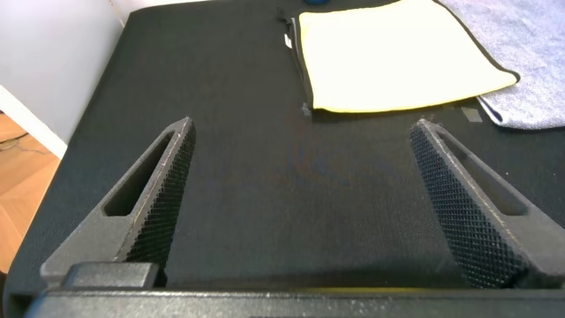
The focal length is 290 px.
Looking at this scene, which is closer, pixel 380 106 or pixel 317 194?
pixel 317 194

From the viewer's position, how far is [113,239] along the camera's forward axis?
0.072m

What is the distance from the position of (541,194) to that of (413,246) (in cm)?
17.1

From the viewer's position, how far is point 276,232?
1.050ft

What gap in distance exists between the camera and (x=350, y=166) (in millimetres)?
368

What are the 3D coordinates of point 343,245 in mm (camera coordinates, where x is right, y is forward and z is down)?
(72, 308, 94)

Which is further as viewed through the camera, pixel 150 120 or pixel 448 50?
pixel 448 50

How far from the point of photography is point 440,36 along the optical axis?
0.494 meters

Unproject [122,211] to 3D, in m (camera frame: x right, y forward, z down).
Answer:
(-0.046, 0.084, 0.016)

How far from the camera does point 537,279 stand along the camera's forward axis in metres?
0.062

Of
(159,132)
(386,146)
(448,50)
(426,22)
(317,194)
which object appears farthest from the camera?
(426,22)

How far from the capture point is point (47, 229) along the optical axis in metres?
0.338

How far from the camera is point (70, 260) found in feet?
0.222

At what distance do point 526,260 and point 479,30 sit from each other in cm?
59.1

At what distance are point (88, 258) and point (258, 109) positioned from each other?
0.386 meters

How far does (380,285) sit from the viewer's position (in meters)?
0.282

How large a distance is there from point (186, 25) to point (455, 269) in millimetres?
634

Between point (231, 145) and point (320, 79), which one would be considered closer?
point (231, 145)

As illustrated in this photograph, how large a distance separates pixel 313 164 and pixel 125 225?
1.020ft

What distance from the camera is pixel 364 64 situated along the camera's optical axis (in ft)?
1.536

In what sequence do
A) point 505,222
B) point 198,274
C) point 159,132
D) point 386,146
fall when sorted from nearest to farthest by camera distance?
1. point 505,222
2. point 198,274
3. point 386,146
4. point 159,132

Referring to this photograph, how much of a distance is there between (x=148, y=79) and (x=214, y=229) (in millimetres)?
326

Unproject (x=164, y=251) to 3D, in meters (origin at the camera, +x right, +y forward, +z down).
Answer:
(-0.036, 0.091, 0.030)
